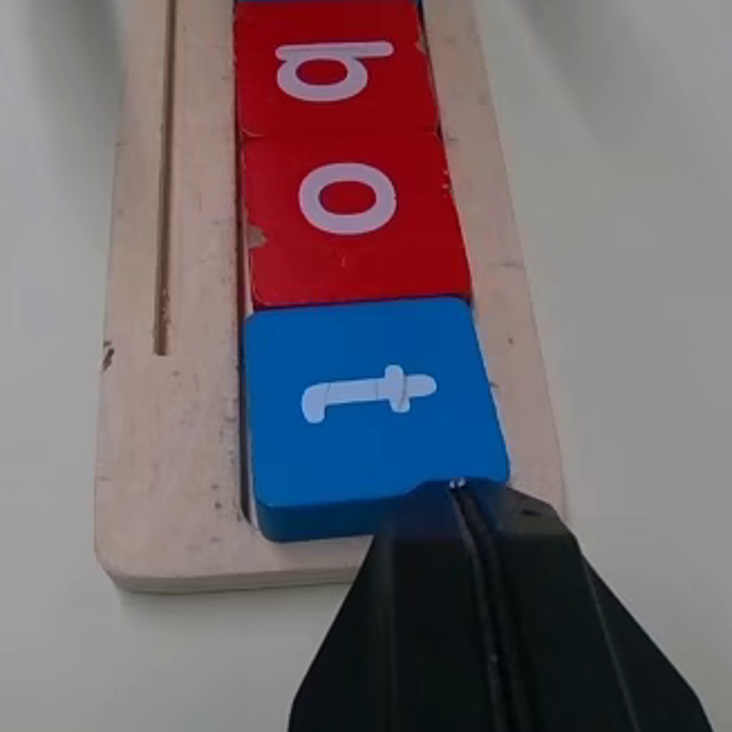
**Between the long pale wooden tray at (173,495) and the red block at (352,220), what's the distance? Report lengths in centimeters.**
4.7 cm

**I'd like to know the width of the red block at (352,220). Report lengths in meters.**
0.030 m

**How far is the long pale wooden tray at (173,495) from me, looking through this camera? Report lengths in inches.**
4.6 in

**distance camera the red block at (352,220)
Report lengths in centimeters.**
12.8 cm

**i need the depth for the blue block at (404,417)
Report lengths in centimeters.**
11.3 cm

